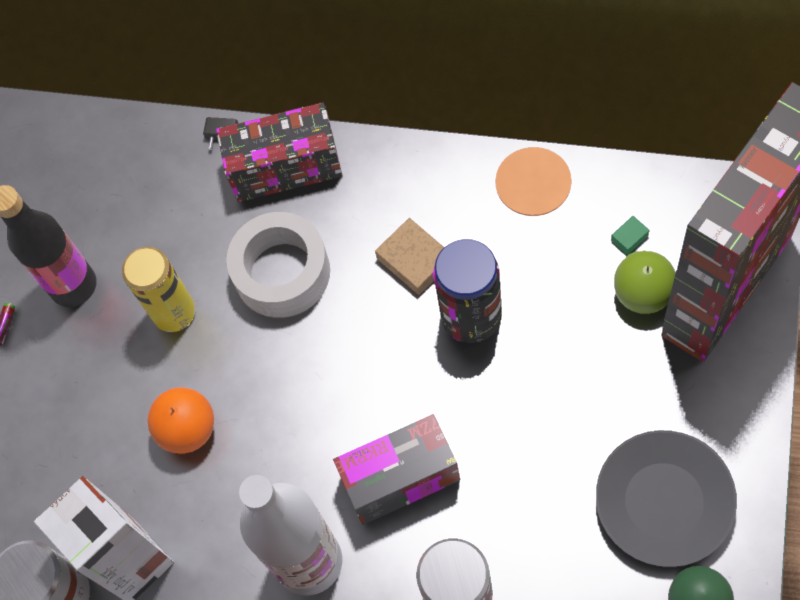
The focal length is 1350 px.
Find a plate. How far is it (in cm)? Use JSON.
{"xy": [666, 498], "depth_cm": 146.0}
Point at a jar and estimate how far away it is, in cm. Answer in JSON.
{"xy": [468, 290], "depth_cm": 142.5}
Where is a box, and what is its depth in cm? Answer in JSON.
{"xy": [279, 152], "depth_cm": 158.9}
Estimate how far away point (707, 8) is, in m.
1.57
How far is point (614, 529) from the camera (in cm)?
143.8
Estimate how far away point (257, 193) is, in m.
1.64
